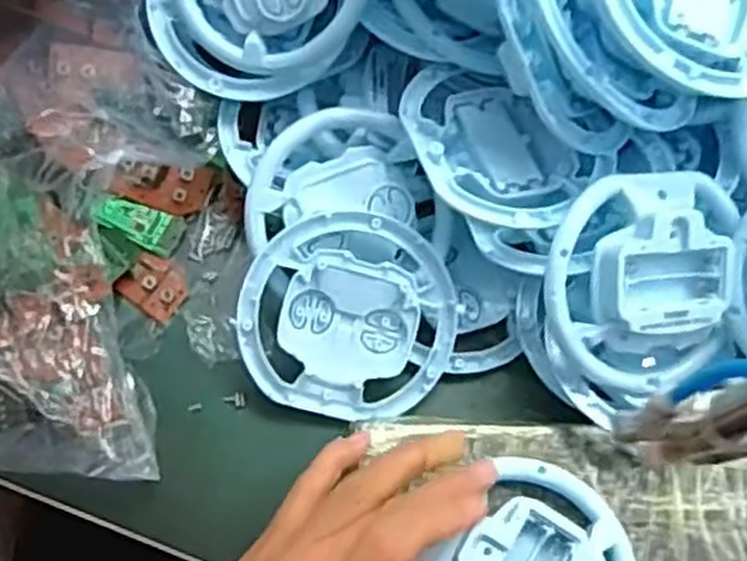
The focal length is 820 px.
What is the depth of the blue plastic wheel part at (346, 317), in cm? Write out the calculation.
Edge pixels: (234, 317), (458, 317)
Actual size: about 11.0 cm
Apparent size = 458 - 234 = 224 px
Depth = focal length * actual size / apparent size = 820 * 11.0 / 224 = 40.3 cm
